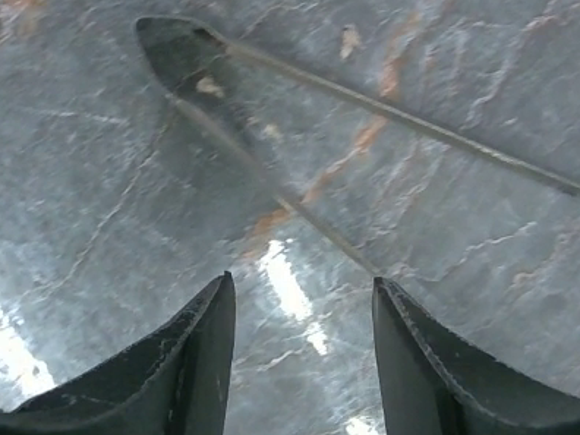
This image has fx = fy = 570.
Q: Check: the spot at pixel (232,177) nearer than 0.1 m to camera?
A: no
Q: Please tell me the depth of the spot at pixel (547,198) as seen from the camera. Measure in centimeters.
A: 22.0 cm
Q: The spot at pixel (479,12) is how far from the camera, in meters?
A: 0.194 m
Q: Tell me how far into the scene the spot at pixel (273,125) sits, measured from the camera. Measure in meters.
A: 0.185 m
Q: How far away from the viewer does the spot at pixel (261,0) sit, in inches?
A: 6.9 in
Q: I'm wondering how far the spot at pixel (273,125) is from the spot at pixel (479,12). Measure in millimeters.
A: 82 mm
